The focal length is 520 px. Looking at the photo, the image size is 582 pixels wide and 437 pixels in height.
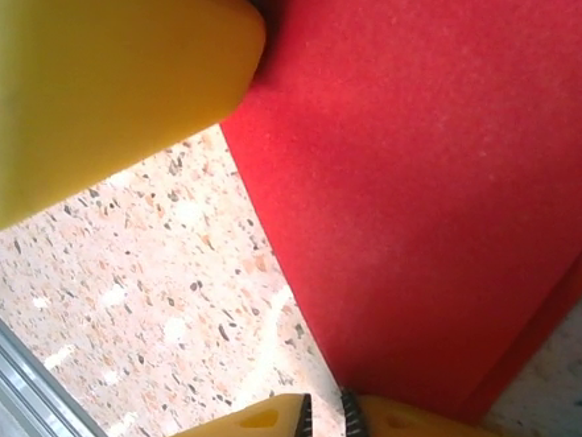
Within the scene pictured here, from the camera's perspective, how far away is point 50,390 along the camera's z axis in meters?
0.221

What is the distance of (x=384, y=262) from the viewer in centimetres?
7.4

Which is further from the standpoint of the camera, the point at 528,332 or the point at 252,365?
the point at 252,365

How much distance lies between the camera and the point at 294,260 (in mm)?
87

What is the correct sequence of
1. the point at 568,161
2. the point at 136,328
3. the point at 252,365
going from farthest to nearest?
the point at 136,328, the point at 252,365, the point at 568,161

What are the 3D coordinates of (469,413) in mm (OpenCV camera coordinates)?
(27, 29, 75)

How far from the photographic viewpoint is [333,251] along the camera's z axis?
0.080m

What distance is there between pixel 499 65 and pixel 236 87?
0.112 feet

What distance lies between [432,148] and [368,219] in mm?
15

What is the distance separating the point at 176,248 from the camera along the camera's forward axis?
111 millimetres

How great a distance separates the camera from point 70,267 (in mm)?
152

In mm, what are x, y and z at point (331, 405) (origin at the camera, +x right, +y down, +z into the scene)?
(8, 36, 98)

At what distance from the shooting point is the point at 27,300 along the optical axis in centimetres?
19.1

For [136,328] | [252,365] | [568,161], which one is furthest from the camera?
[136,328]

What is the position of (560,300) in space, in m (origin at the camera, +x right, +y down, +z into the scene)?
(0.032, 0.010, 0.059)

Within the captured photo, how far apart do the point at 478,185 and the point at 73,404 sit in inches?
7.89

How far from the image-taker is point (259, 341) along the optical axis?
10.5 cm

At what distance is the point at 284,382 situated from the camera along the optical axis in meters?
0.105

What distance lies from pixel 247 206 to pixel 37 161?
0.042m

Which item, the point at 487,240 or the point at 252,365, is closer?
the point at 487,240

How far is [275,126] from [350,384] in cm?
4.7

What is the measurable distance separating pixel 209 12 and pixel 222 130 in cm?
3.0

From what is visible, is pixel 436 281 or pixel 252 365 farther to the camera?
pixel 252 365
